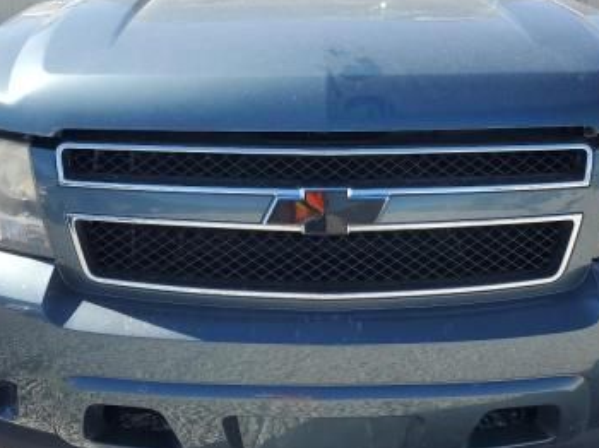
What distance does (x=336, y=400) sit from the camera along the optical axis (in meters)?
1.77

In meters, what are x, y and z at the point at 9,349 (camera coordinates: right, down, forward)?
(-0.63, 0.27, 1.87)

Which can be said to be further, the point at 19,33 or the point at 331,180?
the point at 19,33

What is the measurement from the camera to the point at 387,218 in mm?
1749

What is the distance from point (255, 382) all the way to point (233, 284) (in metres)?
0.21

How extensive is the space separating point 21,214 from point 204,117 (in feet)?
1.57

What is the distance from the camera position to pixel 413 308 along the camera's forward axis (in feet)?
5.95

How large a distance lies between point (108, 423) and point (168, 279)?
0.36 m

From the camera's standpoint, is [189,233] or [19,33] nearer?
[189,233]

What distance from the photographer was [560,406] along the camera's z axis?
1.83 m

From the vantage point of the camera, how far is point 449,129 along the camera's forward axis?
1736 mm

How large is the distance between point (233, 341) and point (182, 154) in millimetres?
403

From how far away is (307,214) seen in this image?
174 centimetres

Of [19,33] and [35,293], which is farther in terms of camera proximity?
[19,33]

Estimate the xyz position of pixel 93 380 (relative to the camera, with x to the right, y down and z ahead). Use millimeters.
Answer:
(-436, 329, 1823)

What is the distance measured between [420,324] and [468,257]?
189mm

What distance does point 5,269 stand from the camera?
1.89 metres

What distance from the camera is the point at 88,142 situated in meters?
1.80

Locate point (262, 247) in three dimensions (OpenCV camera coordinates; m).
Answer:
(-0.08, 0.05, 1.81)

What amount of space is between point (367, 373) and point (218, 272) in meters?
0.38

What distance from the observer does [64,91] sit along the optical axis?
1.84 metres
